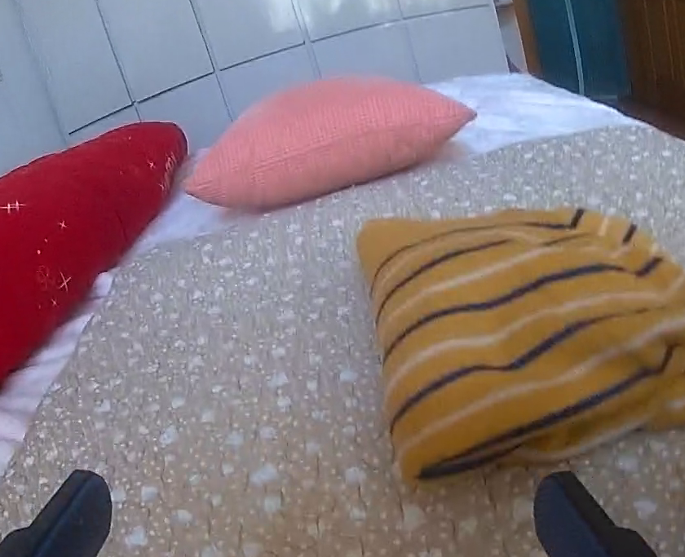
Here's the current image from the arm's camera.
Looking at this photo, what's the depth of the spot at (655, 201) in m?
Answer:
0.445 meters
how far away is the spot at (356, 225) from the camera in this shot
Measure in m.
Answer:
0.568 meters
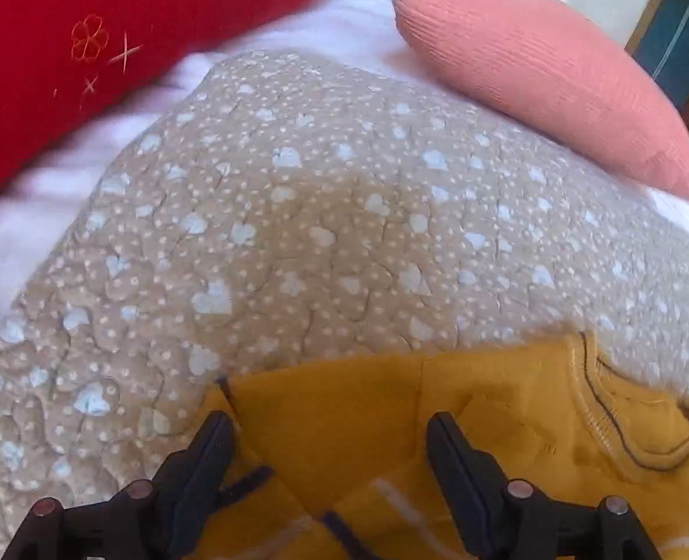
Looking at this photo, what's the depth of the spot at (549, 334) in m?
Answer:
0.164 meters
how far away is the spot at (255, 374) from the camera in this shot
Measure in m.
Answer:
0.119 meters
